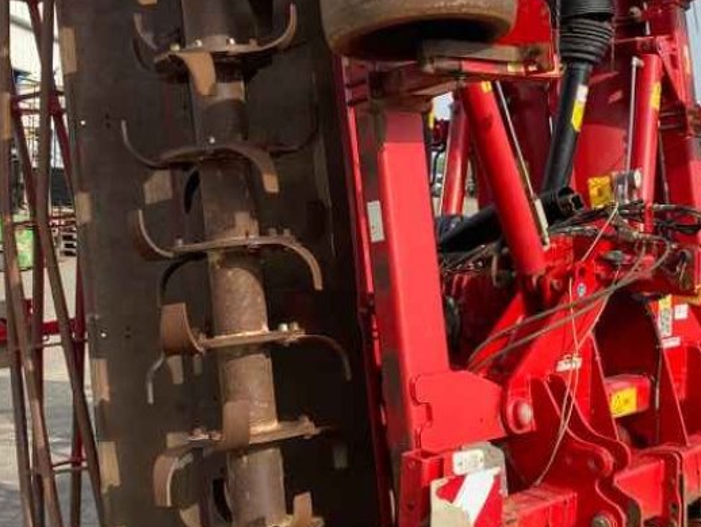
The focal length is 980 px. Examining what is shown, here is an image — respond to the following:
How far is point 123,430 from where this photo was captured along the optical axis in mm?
3240

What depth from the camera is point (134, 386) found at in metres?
3.26

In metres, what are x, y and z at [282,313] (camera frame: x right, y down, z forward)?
(-0.23, 0.17, 3.32)

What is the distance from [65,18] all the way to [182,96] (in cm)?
45

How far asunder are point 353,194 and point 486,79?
0.81 m

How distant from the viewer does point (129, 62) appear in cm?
329

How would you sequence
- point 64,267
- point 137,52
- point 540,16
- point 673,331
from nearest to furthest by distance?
1. point 540,16
2. point 137,52
3. point 673,331
4. point 64,267

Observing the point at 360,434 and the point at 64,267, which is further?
the point at 64,267

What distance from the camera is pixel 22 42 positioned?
3128 cm

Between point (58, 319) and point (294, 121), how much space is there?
106 cm

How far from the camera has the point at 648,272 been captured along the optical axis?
338 cm

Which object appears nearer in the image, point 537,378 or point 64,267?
point 537,378

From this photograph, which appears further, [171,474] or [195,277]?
[195,277]

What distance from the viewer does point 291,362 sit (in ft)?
11.0

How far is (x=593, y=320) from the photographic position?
11.3ft

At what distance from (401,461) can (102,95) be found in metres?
1.56

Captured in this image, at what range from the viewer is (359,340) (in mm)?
3298

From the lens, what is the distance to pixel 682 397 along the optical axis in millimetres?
4031

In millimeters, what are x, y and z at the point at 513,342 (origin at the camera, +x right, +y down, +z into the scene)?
(560, 269, 3362)

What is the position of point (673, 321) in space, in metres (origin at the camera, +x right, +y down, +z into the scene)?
(1.34, 0.24, 4.05)

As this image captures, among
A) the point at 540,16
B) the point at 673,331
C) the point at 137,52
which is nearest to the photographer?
the point at 540,16

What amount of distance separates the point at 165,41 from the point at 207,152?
0.65 meters

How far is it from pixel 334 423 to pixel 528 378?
66 cm
